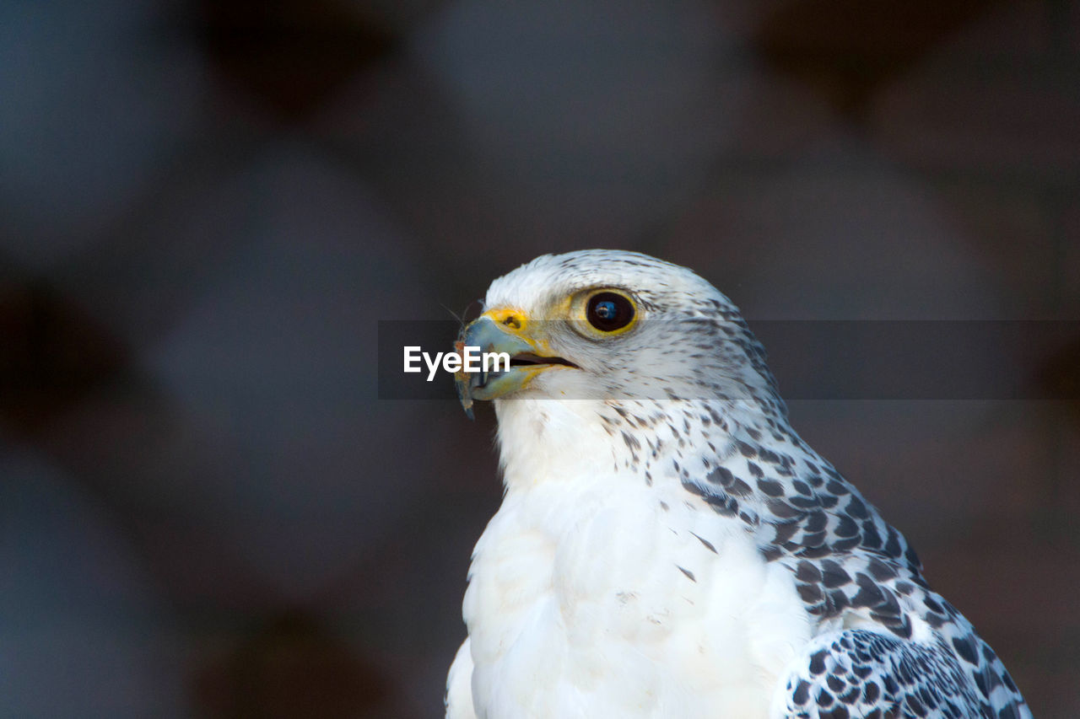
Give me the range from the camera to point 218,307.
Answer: 42.4 centimeters from the camera.
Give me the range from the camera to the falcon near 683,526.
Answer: 29.9 centimeters from the camera.
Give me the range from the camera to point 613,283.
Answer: 32.7 centimeters from the camera.
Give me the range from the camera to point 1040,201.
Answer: 44.0 centimeters from the camera.
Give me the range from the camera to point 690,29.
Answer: 40.9 centimeters from the camera.
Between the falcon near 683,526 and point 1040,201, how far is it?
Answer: The distance is about 23.8 centimeters.
